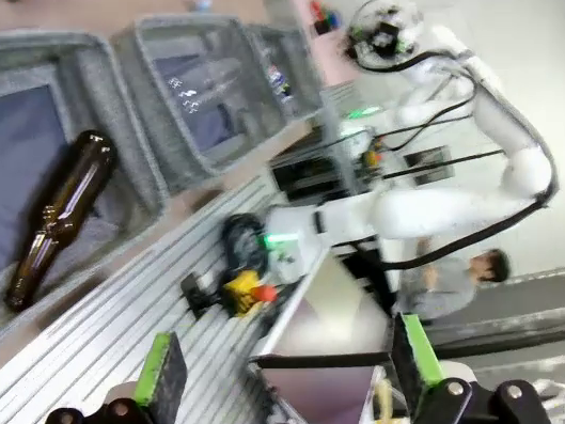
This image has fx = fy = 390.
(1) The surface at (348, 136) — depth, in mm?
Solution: Around 2003 millimeters.
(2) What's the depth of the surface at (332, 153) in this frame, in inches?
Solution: The depth is 77.7 inches.
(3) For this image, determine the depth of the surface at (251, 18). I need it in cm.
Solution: Maybe 88.7 centimeters.
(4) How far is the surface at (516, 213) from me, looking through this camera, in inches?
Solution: The surface at (516, 213) sits about 27.9 inches away.
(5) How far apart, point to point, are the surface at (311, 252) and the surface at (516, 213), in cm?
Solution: 52.3 centimeters or so.
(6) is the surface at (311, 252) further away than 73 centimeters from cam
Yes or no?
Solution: Yes
